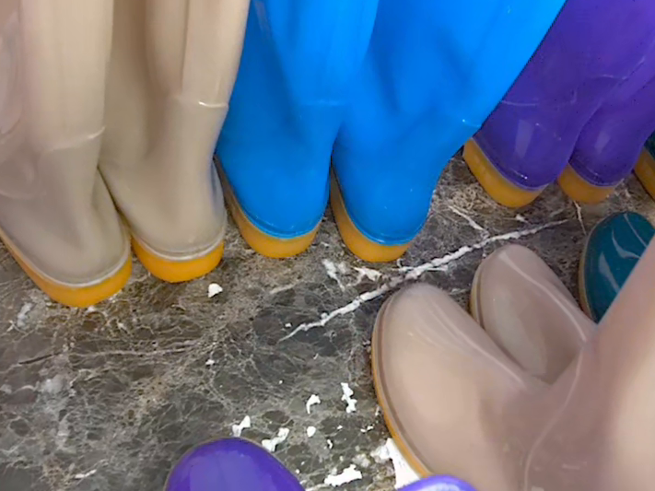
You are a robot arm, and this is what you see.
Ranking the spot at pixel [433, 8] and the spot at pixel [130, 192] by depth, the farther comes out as the spot at pixel [130, 192].
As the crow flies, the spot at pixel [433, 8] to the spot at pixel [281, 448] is 0.256 m.
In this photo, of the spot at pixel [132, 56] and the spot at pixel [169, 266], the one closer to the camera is the spot at pixel [132, 56].
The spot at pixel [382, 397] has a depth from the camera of 0.395 m.
